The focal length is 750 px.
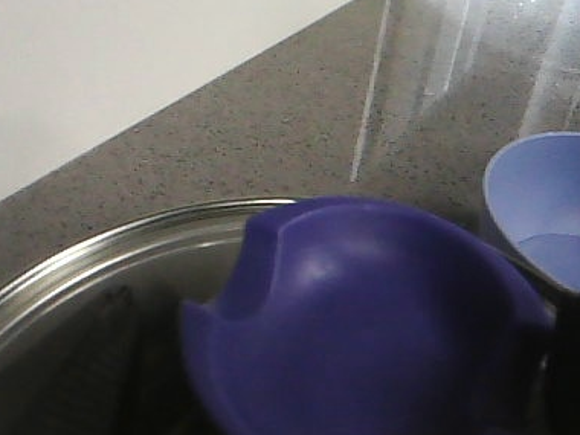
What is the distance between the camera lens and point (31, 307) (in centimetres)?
18.6

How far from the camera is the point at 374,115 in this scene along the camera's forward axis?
53.0 cm

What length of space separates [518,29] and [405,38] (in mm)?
125

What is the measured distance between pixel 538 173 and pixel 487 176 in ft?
0.182

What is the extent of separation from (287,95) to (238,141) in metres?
0.071

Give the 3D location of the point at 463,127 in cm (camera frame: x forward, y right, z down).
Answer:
(53.1, 12.5, -6.4)

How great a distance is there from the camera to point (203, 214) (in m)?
0.211

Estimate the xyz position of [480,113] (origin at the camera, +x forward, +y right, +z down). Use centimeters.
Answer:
(54.9, 14.2, -7.7)

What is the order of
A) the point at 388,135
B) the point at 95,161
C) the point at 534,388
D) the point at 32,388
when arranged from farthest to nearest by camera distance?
1. the point at 388,135
2. the point at 95,161
3. the point at 534,388
4. the point at 32,388

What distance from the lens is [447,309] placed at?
132 millimetres

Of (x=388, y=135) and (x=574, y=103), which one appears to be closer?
(x=388, y=135)

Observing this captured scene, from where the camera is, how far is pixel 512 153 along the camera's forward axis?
0.398m

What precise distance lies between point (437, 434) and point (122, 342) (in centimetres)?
4.9

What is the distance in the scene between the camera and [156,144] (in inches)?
18.60

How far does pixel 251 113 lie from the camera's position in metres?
0.512

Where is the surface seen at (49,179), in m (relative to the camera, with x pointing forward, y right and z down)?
(0.436, -0.134, -0.022)

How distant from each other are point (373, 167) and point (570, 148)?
126 mm

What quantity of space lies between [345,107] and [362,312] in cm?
41.3

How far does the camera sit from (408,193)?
0.464 m

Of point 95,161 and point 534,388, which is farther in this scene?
point 95,161

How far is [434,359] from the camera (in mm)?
127

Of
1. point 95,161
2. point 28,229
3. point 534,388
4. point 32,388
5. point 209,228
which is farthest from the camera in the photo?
point 95,161

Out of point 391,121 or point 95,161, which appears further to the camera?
point 391,121
